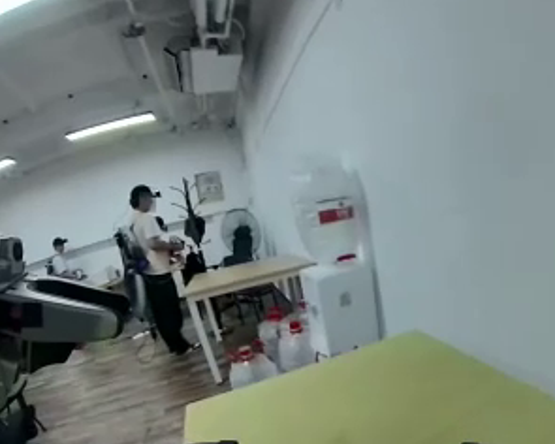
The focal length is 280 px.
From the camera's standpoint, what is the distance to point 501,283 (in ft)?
1.809

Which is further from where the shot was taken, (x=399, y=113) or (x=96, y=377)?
(x=96, y=377)

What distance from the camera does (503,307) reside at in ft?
1.785

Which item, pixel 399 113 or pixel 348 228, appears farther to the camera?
pixel 348 228

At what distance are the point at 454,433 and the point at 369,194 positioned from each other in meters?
1.026

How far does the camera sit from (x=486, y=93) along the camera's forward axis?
575 mm

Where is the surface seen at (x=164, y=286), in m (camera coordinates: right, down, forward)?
(-1.063, 0.557, 2.627)

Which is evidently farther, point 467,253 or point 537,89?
point 467,253

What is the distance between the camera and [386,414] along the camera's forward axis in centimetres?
36.0

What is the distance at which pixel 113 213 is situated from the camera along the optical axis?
462.2 centimetres

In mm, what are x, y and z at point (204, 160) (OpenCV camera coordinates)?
(-1219, -1024, 4974)

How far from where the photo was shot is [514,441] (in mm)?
214

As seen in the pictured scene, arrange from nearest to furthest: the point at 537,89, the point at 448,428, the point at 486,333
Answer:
the point at 448,428 → the point at 537,89 → the point at 486,333

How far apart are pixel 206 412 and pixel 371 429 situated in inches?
13.42

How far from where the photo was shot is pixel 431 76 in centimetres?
75.7

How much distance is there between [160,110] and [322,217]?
403.8 cm

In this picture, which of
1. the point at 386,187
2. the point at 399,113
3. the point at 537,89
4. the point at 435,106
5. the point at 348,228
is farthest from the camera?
the point at 348,228

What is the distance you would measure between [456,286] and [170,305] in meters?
2.523

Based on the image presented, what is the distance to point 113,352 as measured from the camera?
3224 millimetres

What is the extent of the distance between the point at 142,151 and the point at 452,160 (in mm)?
4920

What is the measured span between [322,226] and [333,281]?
246 mm

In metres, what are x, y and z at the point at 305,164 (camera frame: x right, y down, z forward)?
(0.121, -0.261, 1.321)

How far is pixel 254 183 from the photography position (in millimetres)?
4314
